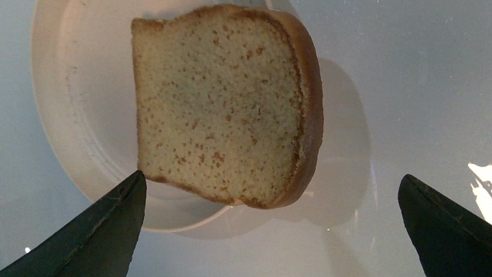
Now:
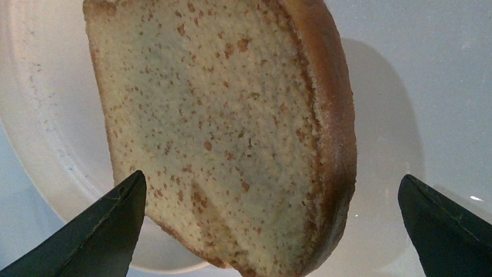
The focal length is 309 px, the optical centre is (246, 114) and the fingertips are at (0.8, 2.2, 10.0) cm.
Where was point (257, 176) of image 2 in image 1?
[262, 132]
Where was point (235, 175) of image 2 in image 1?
[247, 134]
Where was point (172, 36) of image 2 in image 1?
[209, 46]
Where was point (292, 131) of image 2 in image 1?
[287, 100]
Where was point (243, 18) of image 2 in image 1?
[260, 35]
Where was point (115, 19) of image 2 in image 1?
[161, 34]
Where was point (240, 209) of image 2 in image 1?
[250, 156]
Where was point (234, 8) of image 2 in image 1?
[255, 29]
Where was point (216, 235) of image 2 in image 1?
[230, 180]
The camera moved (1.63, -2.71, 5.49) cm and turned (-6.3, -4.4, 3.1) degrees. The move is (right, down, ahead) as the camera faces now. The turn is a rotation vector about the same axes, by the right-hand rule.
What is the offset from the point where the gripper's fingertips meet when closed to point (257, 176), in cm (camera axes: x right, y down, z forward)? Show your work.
In image 1: (262, 132)
Lens distortion: small
Without the rotation = (262, 132) rotated by (6.3, 4.4, -3.1) degrees = (286, 96)
Parallax in y = 96 - 176 = -80 px
Pixels from centre = 96 - 114 = -18 px
Depth = (focal length * move down - pixels from centre * move ahead) / parallax = (309 * (-2.71) - (-18) * 5.49) / (-80) = (-837.39 - (-98.82)) / (-80) = -738.57 / (-80) = 9.2 cm
Right of the camera = (x - centre x) * depth / focal length = (257 - 246) * 9.2 / 309 = 0.3 cm
Down from the camera = (y - centre y) * depth / focal length = (176 - 114) * 9.2 / 309 = 1.8 cm
From the fingertips = (right, down, depth) - fingertips = (0.3, 1.8, 9.2) - (0.8, 2.2, 10.0) = (-0.5, -0.4, -0.8) cm
Would closing now pinch that exact spot? yes
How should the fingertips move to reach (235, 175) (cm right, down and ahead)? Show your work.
In image 1: (247, 134)
Lens distortion: small
Without the rotation = (247, 134) rotated by (6.3, 4.4, -3.1) degrees = (271, 99)
Parallax in y = 99 - 175 = -76 px
Pixels from centre = 99 - 114 = -15 px
Depth = (focal length * move down - pixels from centre * move ahead) / parallax = (309 * (-2.71) - (-15) * 5.49) / (-76) = (-837.39 - (-82.35)) / (-76) = -755.04 / (-76) = 9.9 cm
Right of the camera = (x - centre x) * depth / focal length = (235 - 246) * 9.9 / 309 = -0.4 cm
Down from the camera = (y - centre y) * depth / focal length = (175 - 114) * 9.9 / 309 = 2.0 cm
From the fingertips = (right, down, depth) - fingertips = (-0.4, 2.0, 9.9) - (0.8, 2.2, 10.0) = (-1.2, -0.2, -0.1) cm
Would closing now pinch that exact spot? yes
